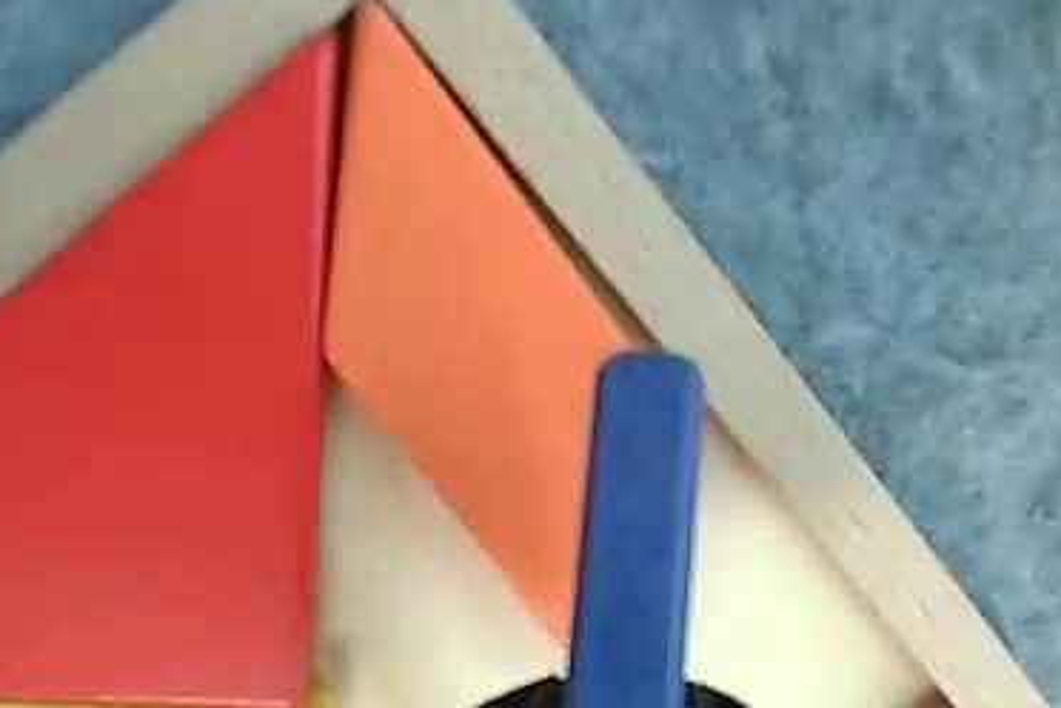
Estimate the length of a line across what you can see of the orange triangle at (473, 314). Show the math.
Real size ~ 2.6 cm
Edges: (360, 404), (564, 243)
Size in pixels = sqrt((564 - 360)**2 + (404 - 243)**2) = 260 px
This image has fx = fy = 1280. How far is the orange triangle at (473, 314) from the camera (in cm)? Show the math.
Distance from the camera = focal length * real size / size in pixels = 1280 * 2.6 / 260 = 12.8 cm
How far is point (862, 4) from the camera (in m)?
0.139
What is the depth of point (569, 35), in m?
0.134
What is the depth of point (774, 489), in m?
0.148
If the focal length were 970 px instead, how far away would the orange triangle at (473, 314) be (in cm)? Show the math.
Distance from the camera = focal length * real size / size in pixels = 970 * 2.6 / 260 = 9.7 cm
